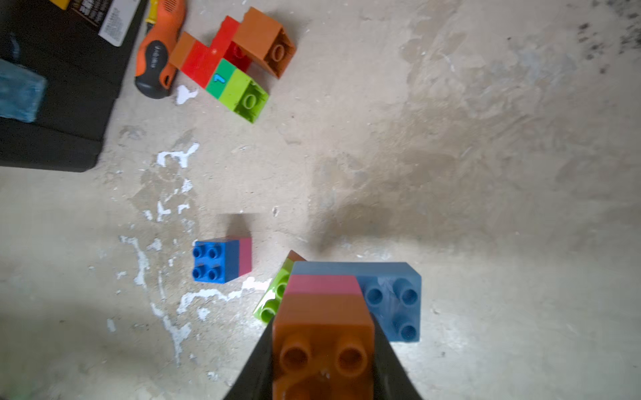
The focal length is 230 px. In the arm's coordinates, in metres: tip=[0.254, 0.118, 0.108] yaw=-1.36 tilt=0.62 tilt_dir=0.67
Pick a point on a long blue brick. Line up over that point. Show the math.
Long blue brick: at (388, 281)
Spot straight below the gripper: (320, 327)
Error right in the picture ≈ 0.027 m
Error up in the picture ≈ 0.016 m
Picture right, in the arm's axes = (cos(yaw), sin(yaw)) = (cos(-1.36), sin(-1.36)) = (0.209, -0.978)
Picture up, in the arm's axes = (-sin(yaw), cos(yaw)) = (0.978, 0.209)
Move = error right * picture right + error up * picture up = 0.027 * (0.209, -0.978) + 0.016 * (0.978, 0.209) = (0.021, -0.023) m
Target = tip + move = (0.254, 0.118) + (0.021, -0.023) = (0.275, 0.095) m
Length of the move = sqrt(0.021^2 + (-0.023)^2) = 0.031 m
Lined up before the move (within 0.02 m)? 0.031 >= 0.02, so no
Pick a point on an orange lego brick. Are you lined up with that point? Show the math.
Orange lego brick: at (261, 38)
Spot straight below the gripper: (320, 327)
Error right in the picture ≈ -0.073 m
Error up in the picture ≈ 0.184 m
Picture right, in the arm's axes = (cos(yaw), sin(yaw)) = (cos(-1.36), sin(-1.36)) = (0.209, -0.978)
Picture up, in the arm's axes = (-sin(yaw), cos(yaw)) = (0.978, 0.209)
Move = error right * picture right + error up * picture up = -0.073 * (0.209, -0.978) + 0.184 * (0.978, 0.209) = (0.165, 0.110) m
Target = tip + move = (0.254, 0.118) + (0.165, 0.110) = (0.419, 0.228) m
Length of the move = sqrt(0.165^2 + 0.110^2) = 0.198 m
Lined up (within 0.02 m)? 0.198 >= 0.02, so no
